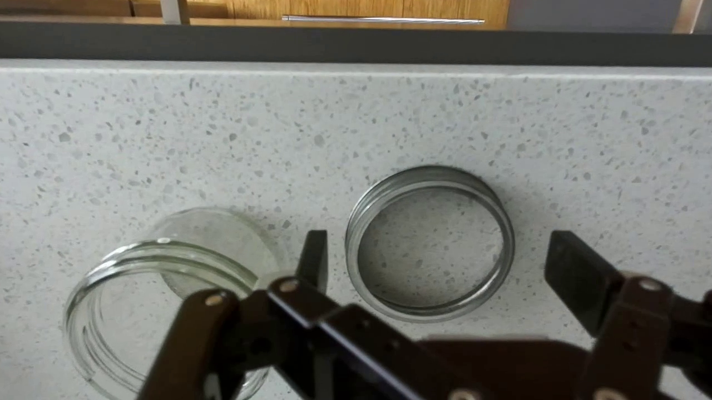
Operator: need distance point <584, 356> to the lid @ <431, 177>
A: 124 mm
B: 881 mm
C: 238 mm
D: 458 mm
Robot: A
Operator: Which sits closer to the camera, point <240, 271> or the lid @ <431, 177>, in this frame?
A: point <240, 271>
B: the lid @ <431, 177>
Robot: A
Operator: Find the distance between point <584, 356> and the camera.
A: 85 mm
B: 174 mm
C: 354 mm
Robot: A
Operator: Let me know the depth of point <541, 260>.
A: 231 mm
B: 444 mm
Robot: A
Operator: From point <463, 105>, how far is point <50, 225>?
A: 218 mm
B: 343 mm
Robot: A
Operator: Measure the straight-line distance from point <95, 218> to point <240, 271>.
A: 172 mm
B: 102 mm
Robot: B
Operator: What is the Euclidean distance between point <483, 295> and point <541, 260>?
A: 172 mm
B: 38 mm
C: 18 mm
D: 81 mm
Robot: B
